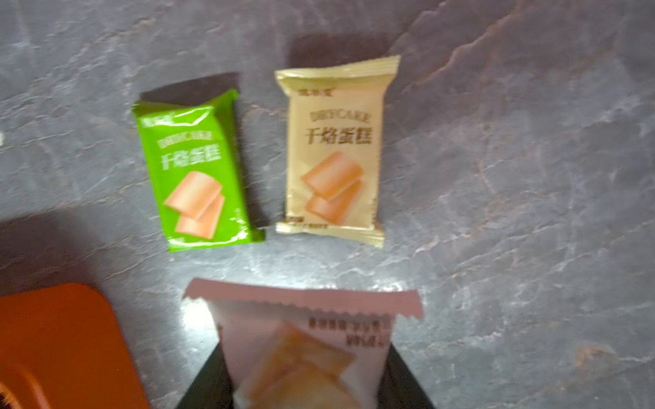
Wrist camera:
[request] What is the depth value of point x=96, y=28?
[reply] About 13.7cm
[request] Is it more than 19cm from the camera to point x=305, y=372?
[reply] No
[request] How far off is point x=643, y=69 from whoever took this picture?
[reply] About 15.1cm
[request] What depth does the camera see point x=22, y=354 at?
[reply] About 13.2cm
